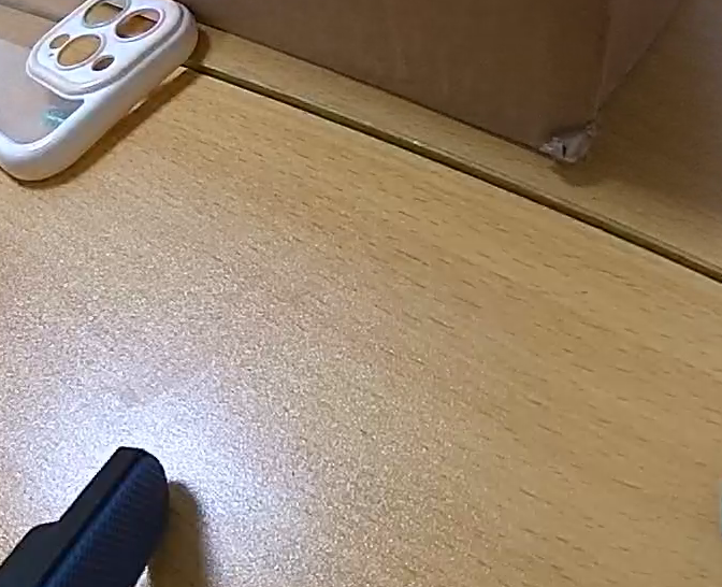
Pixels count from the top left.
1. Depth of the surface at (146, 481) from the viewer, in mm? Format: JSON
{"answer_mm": 108}
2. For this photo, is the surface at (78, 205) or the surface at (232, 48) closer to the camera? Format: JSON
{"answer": "surface at (78, 205)"}
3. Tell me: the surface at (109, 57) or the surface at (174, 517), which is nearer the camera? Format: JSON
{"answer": "surface at (174, 517)"}
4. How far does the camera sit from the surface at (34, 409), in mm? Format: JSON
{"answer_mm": 132}
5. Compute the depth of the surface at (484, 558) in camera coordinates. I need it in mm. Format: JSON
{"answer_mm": 108}
